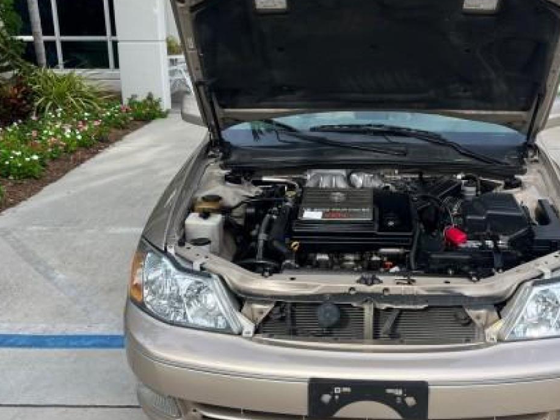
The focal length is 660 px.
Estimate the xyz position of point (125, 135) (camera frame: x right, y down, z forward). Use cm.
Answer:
(-205, -100, 905)

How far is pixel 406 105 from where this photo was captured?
3491mm

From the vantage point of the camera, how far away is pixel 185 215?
2.93 metres

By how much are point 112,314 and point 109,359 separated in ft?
1.76

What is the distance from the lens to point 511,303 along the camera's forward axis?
2314 mm

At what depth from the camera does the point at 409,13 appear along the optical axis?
3.02m

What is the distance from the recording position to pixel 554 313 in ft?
7.49

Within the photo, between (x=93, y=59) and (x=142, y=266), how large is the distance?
11.0 meters

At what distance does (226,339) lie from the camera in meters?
2.32

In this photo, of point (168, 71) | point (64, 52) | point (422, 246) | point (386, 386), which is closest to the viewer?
point (386, 386)

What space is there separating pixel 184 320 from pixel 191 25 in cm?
139

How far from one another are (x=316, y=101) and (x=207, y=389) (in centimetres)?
178

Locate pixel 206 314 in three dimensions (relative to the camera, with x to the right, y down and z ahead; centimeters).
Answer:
(-26, 37, 241)

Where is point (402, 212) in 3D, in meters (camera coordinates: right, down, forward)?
(0.55, 0.01, 2.96)

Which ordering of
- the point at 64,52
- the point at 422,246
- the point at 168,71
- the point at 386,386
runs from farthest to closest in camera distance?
the point at 64,52 → the point at 168,71 → the point at 422,246 → the point at 386,386

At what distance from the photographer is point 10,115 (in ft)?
29.1

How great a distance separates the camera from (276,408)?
223cm

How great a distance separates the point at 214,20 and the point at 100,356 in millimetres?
1855

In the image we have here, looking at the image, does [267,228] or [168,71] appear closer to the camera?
[267,228]

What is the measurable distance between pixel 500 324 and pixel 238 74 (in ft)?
6.06

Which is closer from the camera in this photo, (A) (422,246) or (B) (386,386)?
(B) (386,386)

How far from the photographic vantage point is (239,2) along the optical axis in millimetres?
2993

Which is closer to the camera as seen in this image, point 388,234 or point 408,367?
point 408,367
